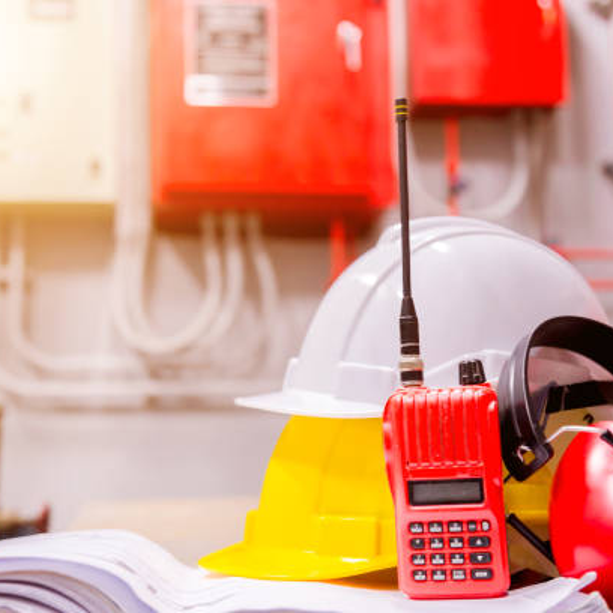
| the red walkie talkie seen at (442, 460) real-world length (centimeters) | 28.1 |
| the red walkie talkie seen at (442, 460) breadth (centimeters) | 6.4 |
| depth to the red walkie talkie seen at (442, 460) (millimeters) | 718 |
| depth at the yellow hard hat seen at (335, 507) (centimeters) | 83.3 |
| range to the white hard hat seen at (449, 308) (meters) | 0.829 |
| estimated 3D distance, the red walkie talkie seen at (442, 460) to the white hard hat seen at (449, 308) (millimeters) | 143 |
